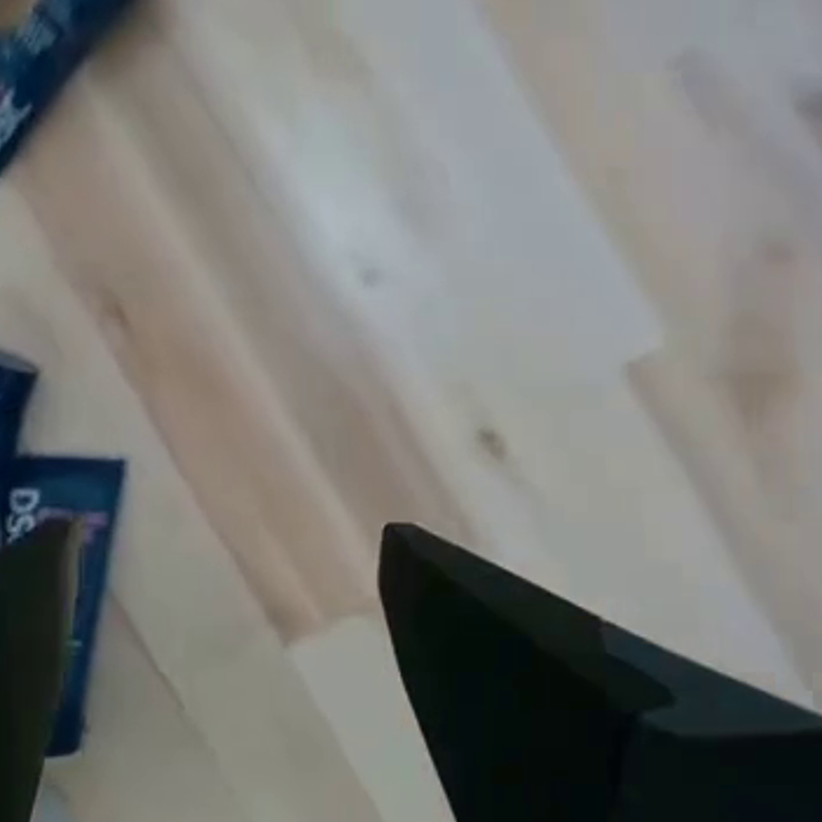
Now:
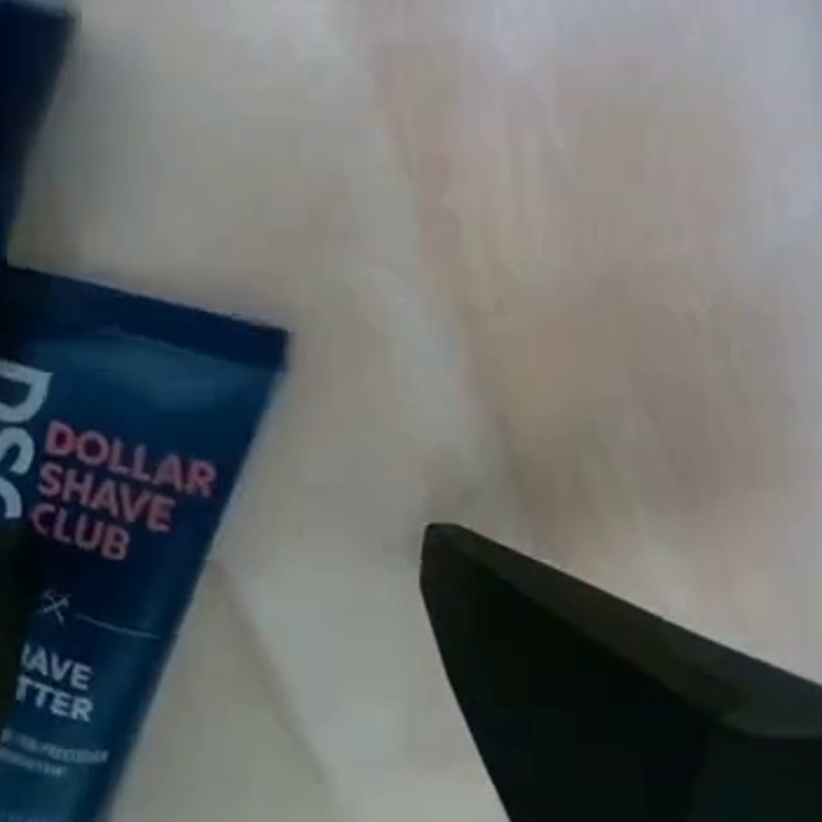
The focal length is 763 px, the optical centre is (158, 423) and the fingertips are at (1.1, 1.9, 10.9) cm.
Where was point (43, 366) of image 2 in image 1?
[36, 488]
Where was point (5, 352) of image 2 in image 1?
[19, 485]
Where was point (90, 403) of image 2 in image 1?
[56, 498]
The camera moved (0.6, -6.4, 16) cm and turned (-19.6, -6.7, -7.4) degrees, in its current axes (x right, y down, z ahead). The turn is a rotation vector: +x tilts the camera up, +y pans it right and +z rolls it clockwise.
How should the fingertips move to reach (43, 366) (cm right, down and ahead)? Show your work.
In image 1: (36, 488)
Lens distortion: small
With the camera's turn undone = (36, 488) rotated by (19.6, 6.7, 7.4) degrees = (134, 213)
Shift in y = 213 - 366 = -153 px
Pixels from centre = 213 - 423 = -210 px
Depth = (focal length × move down - pixels from centre × move ahead) / shift = (763 × (-6.4) - (-210) × 16) / (-153) = (-4883.2 - (-3360)) / (-153) = -1523.2 / (-153) = 10.0 cm
Right of the camera = (x - centre x) × depth / focal length = (43 - 158) × 10.0 / 763 = -1.5 cm
Down from the camera = (y - centre y) × depth / focal length = (366 - 423) × 10.0 / 763 = -0.7 cm
Offset = (right, down, depth) - fingertips = (-1.5, -0.7, 10.0) - (1.1, 1.9, 10.9) = (-2.6, -2.6, -0.9) cm
Between the fingers? no
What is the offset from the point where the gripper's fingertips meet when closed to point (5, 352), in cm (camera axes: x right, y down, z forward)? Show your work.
In image 1: (19, 485)
Lens distortion: small
With the camera's turn undone = (19, 485) rotated by (19.6, 6.7, 7.4) degrees = (117, 207)
Shift in y = 207 - 352 = -145 px
Pixels from centre = 207 - 423 = -216 px
Depth = (focal length × move down - pixels from centre × move ahead) / shift = (763 × (-6.4) - (-216) × 16) / (-145) = (-4883.2 - (-3456)) / (-145) = -1427.2 / (-145) = 9.8 cm
Right of the camera = (x - centre x) × depth / focal length = (5 - 158) × 9.8 / 763 = -2.0 cm
Down from the camera = (y - centre y) × depth / focal length = (352 - 423) × 9.8 / 763 = -0.9 cm
Offset = (right, down, depth) - fingertips = (-2.0, -0.9, 9.8) - (1.1, 1.9, 10.9) = (-3.1, -2.8, -1.1) cm
Between the fingers? no
